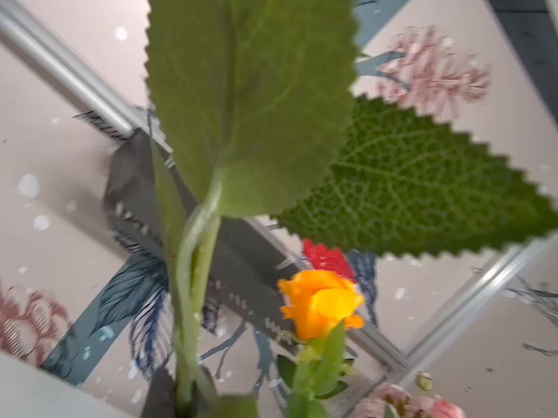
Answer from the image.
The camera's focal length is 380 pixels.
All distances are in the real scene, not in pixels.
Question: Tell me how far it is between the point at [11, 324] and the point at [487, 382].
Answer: Approximately 89.8 cm.

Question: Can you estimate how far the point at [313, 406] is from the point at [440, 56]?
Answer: They're about 61.9 cm apart.

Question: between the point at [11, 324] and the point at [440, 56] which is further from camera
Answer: The point at [440, 56], I'd say.

